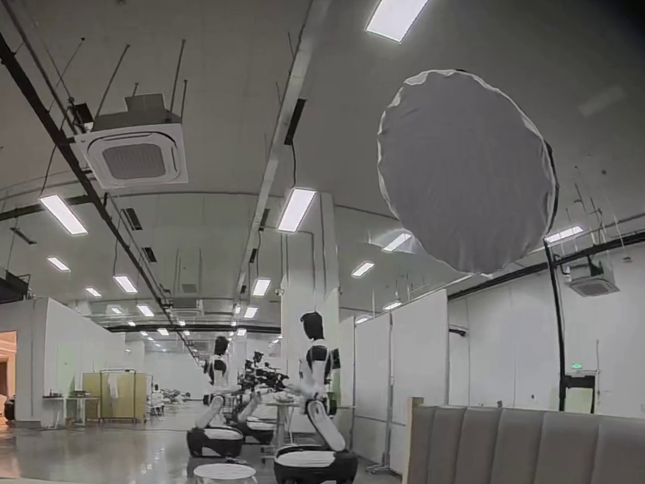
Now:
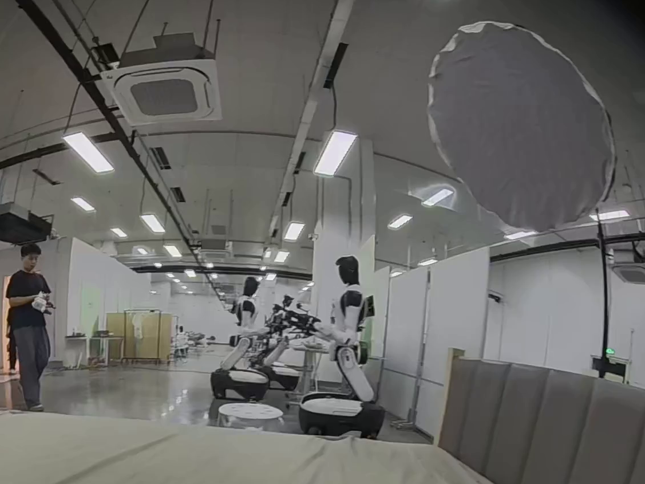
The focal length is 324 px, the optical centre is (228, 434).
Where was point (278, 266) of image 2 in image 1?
[248, 322]
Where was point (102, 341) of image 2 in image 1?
[78, 401]
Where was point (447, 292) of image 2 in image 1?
[409, 336]
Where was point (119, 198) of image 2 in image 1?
[93, 259]
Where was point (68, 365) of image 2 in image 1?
[45, 425]
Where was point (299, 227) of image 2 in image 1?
[266, 283]
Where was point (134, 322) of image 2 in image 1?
[110, 382]
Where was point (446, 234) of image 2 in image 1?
[408, 277]
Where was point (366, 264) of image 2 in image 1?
[331, 315]
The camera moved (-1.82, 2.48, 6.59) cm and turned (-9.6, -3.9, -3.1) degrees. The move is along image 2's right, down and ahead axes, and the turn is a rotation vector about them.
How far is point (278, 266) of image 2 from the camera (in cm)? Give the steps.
Match in image 1: (248, 322)
Lens distortion: too large to triangulate
Estimated depth ≈ 766.0 cm
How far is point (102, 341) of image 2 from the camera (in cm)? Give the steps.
Match in image 1: (78, 401)
Lens distortion: too large to triangulate
Estimated depth ≈ 727.7 cm
